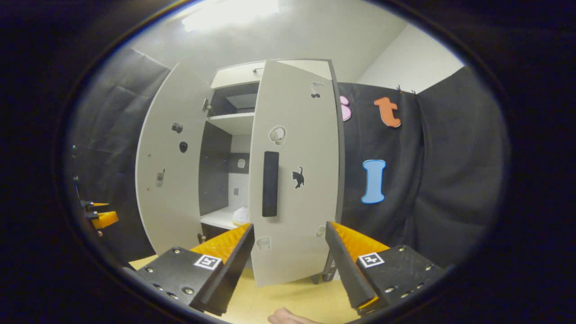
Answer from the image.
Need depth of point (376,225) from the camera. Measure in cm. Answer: ~79.2cm.
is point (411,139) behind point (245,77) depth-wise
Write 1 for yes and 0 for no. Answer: 1
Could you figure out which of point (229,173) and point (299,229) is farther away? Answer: Point (229,173).
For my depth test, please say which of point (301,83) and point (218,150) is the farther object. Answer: Point (218,150).
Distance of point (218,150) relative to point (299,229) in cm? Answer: ~51.5cm.
